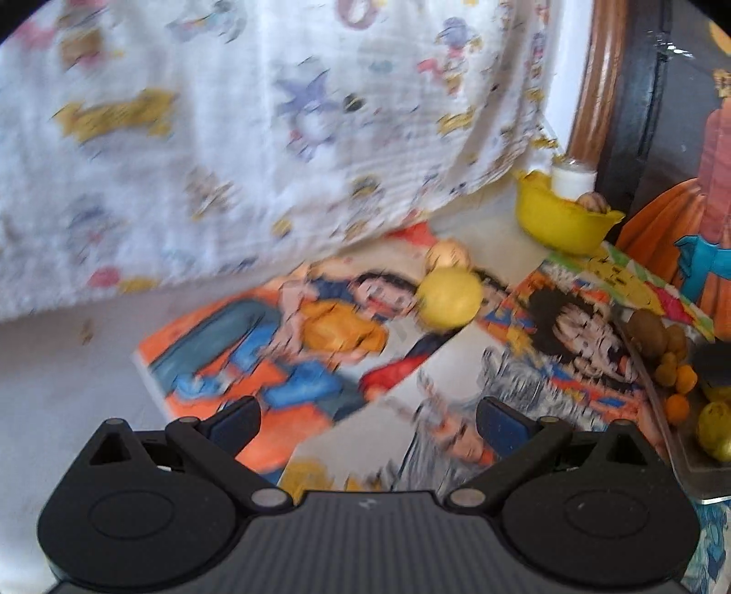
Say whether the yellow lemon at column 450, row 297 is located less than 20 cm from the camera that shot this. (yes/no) no
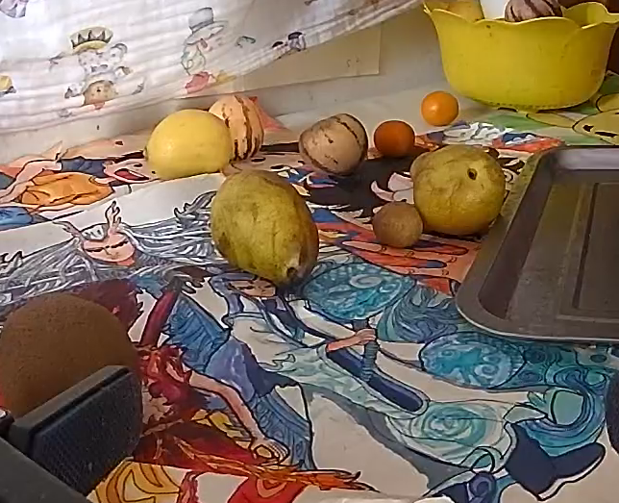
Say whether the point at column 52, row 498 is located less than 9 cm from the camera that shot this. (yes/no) yes
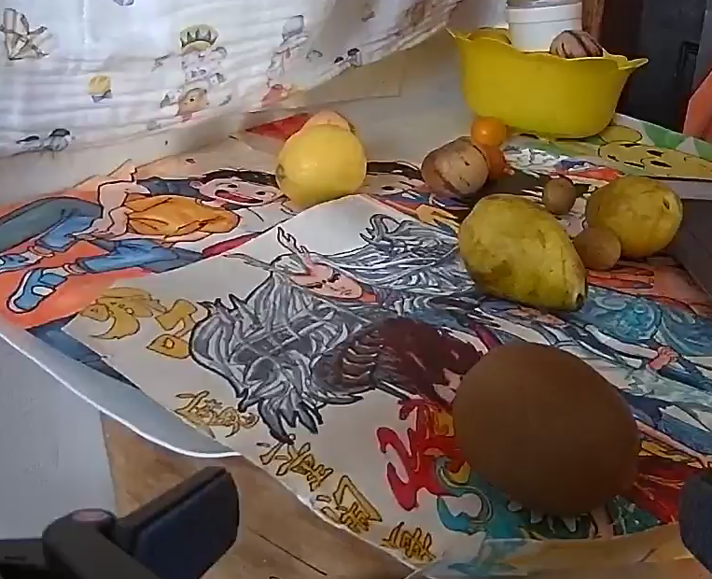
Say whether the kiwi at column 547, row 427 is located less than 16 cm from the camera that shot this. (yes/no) no
